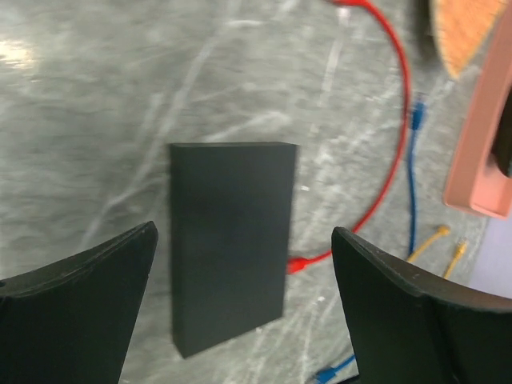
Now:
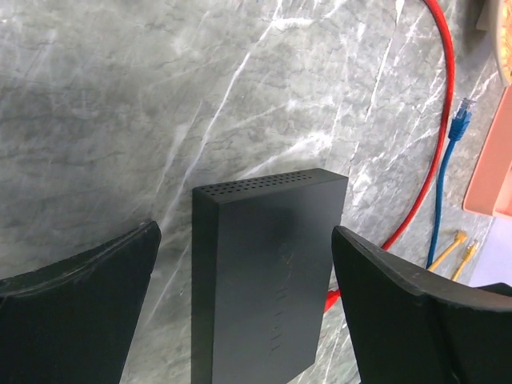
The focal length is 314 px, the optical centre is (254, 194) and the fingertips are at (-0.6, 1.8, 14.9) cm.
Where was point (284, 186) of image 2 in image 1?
[239, 145]
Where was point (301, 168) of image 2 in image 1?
[262, 140]
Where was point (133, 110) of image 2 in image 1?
[120, 79]
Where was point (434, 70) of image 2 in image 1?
[386, 68]
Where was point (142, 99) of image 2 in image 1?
[127, 72]
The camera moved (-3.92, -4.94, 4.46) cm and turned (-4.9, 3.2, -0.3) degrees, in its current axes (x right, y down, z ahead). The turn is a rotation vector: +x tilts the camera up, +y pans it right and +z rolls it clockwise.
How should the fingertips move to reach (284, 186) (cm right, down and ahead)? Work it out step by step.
In image 1: (239, 145)
Lens distortion: small
Without the rotation = (239, 145) rotated by (4.9, -3.2, 0.3) degrees = (221, 117)
Parallax in y = 117 − 186 = -69 px
Pixels from centre = 117 − 194 = -77 px
Depth = (focal length × move down − pixels from centre × move ahead) ÷ parallax = (314 × (-4.94) − (-77) × 4.46) ÷ (-69) = (-1551.16 − (-343.42)) ÷ (-69) = -1207.74 ÷ (-69) = 17.5 cm
Right of the camera = (x − centre x) × depth ÷ focal length = (284 − 254) × 17.5 ÷ 314 = 1.7 cm
Down from the camera = (y − centre y) × depth ÷ focal length = (186 − 194) × 17.5 ÷ 314 = -0.4 cm
Offset = (right, down, depth) − fingertips = (1.7, -0.4, 17.5) − (-0.6, 1.8, 14.9) = (2.3, -2.2, 2.6) cm
Would closing now pinch that exact spot? no
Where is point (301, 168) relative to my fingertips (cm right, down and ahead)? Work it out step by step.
In image 1: (262, 140)
Lens distortion: small
Without the rotation = (262, 140) rotated by (4.9, -3.2, 0.3) degrees = (245, 112)
Parallax in x = 245 − 301 = -56 px
Pixels from centre = 245 − 254 = -9 px
Depth = (focal length × move right − pixels from centre × move ahead) ÷ parallax = (314 × (-3.92) − (-9) × 4.46) ÷ (-56) = (-1230.88 − (-40.14)) ÷ (-56) = -1190.74 ÷ (-56) = 21.3 cm
Right of the camera = (x − centre x) × depth ÷ focal length = (301 − 254) × 21.3 ÷ 314 = 3.2 cm
Down from the camera = (y − centre y) × depth ÷ focal length = (168 − 194) × 21.3 ÷ 314 = -1.8 cm
Offset = (right, down, depth) − fingertips = (3.2, -1.8, 21.3) − (-0.6, 1.8, 14.9) = (3.8, -3.6, 6.4) cm
Would closing now pinch that exact spot? no
